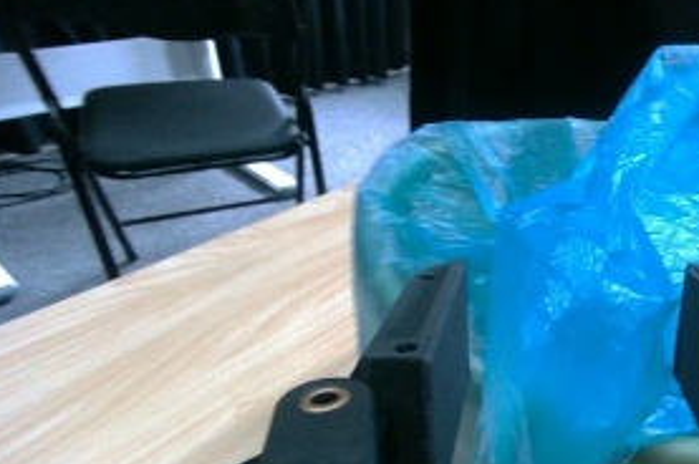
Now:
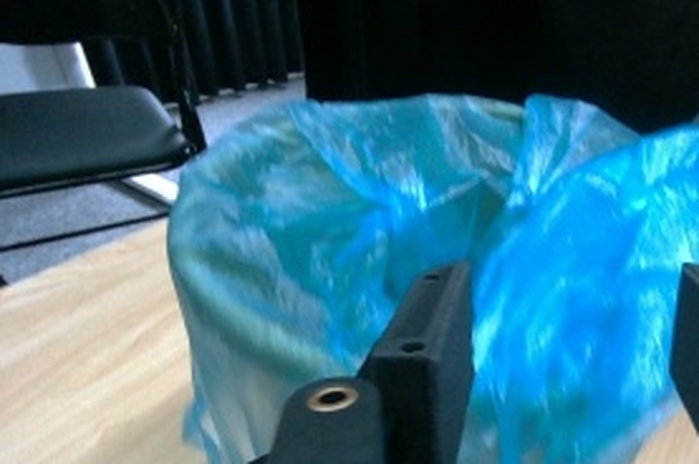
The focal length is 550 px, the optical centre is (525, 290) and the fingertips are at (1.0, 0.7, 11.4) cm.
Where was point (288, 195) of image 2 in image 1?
[439, 216]
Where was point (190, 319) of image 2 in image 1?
[367, 313]
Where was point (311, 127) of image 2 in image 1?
[461, 149]
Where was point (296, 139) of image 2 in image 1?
[447, 161]
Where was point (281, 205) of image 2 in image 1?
[434, 226]
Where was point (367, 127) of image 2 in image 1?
[510, 150]
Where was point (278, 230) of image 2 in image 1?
[433, 251]
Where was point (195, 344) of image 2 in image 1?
[365, 330]
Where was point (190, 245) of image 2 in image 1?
[377, 261]
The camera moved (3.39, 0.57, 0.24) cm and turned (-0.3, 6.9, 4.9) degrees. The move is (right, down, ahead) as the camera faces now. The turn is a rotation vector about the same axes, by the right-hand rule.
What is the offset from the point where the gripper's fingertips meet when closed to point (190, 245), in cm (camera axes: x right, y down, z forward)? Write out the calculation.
Same point in image 1: (377, 261)
Lens distortion: small
Without the rotation = (377, 261) rotated by (0.3, -6.9, -4.9) degrees = (301, 273)
Shift in x = 301 − 190 = 111 px
Pixels from centre = 301 − 525 = -224 px
Depth = (focal length × move right − pixels from centre × move ahead) / shift = (550 × 3.39 − (-224) × 0.24) / 111 = (1864.5 − (-53.76)) / 111 = 1918.26 / 111 = 17.3 cm
Right of the camera = (x − centre x) × depth / focal length = (190 − 525) × 17.3 / 550 = -10.5 cm
Down from the camera = (y − centre y) × depth / focal length = (245 − 290) × 17.3 / 550 = -1.4 cm
Offset = (right, down, depth) − fingertips = (-10.5, -1.4, 17.3) − (1.0, 0.7, 11.4) = (-11.5, -2.1, 5.9) cm
Would the fingertips close on that exact spot? no
